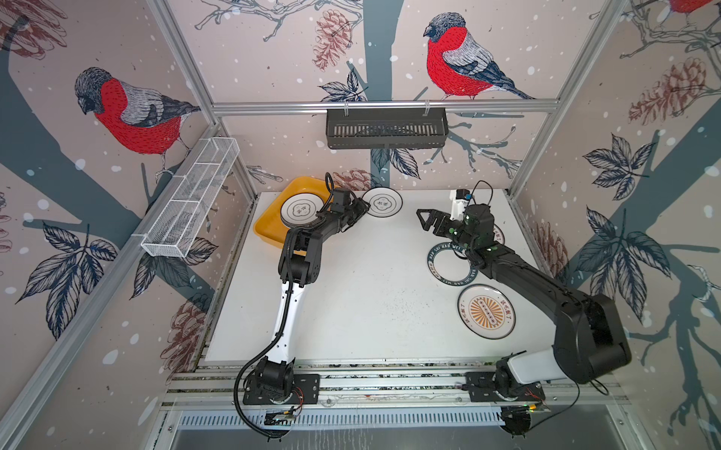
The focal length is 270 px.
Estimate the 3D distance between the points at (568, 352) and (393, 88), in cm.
85.5
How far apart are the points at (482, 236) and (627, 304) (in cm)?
43.2
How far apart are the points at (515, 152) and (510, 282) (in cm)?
72.5
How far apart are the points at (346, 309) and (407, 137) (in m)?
0.673
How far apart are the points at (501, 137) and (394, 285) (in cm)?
71.0
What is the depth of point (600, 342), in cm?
45.2
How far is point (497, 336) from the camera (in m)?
0.825
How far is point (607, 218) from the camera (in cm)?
75.8
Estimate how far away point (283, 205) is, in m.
1.136
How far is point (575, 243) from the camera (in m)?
0.873
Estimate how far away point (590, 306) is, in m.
0.468
